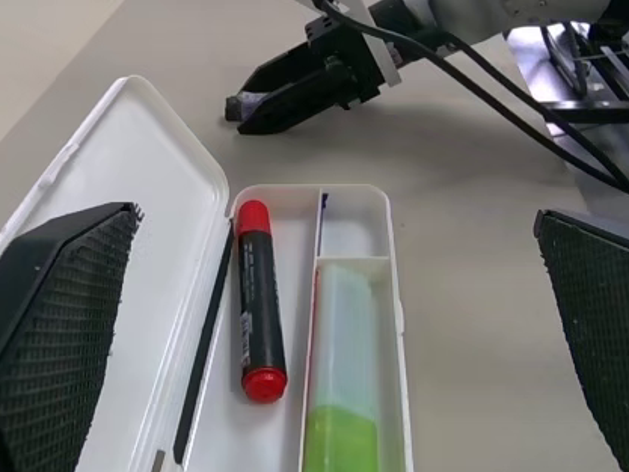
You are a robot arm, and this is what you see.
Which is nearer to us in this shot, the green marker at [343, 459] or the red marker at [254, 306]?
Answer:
green marker
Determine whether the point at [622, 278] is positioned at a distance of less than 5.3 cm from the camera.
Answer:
Nope
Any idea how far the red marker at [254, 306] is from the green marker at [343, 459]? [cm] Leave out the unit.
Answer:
7.9
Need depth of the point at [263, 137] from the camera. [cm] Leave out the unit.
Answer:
39.2
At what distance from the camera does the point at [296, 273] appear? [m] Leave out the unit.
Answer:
0.296
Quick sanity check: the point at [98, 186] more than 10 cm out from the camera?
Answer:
Yep
